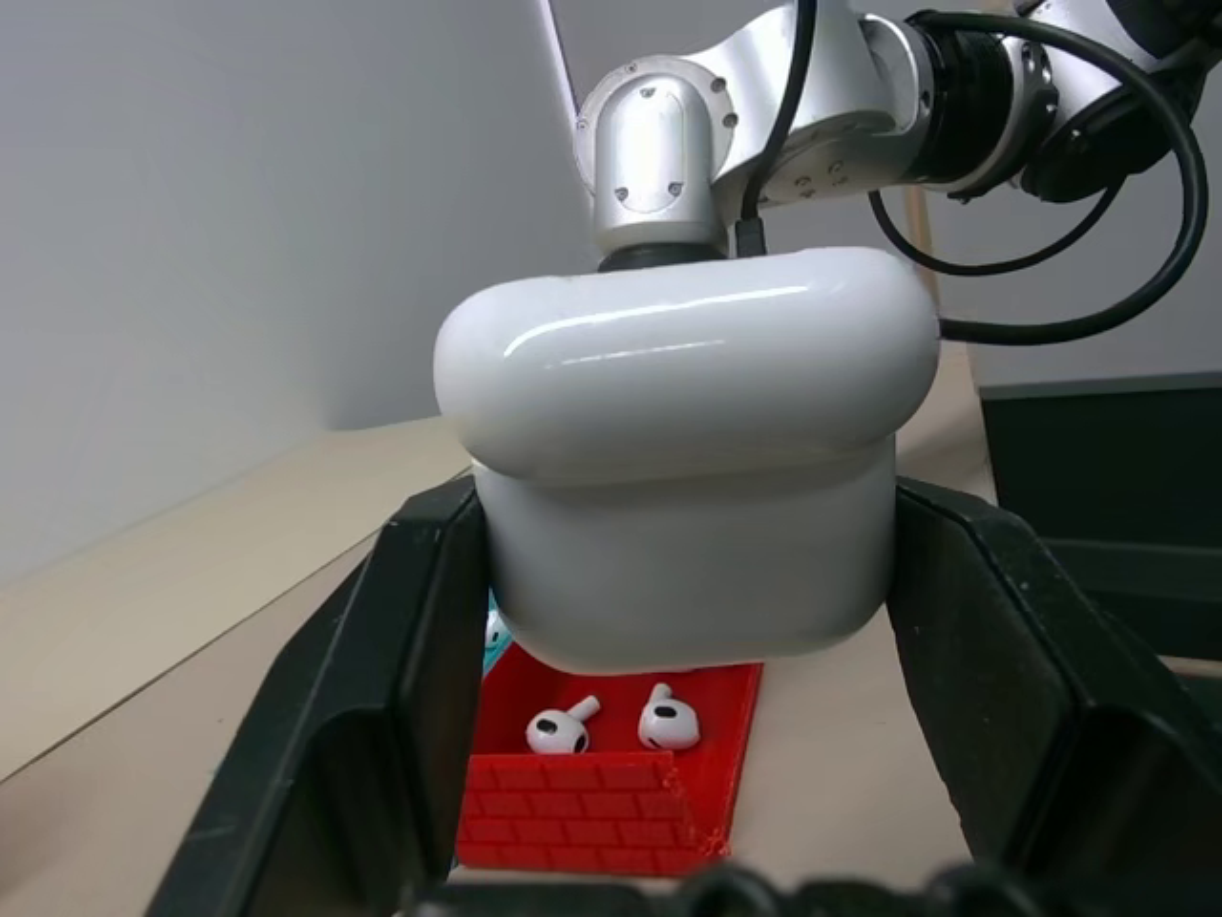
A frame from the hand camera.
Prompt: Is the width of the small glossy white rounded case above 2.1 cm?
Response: yes

